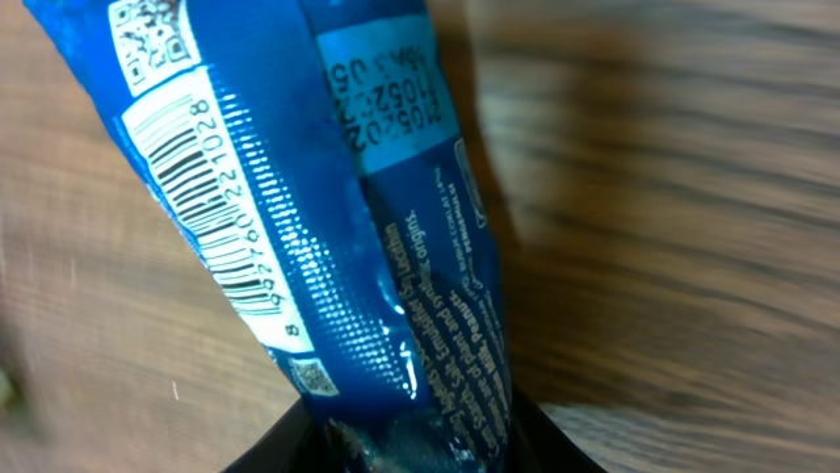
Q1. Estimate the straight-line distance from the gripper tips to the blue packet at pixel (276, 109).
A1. 6.9 cm

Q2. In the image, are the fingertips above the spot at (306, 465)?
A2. yes

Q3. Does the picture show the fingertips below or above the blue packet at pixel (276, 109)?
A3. below

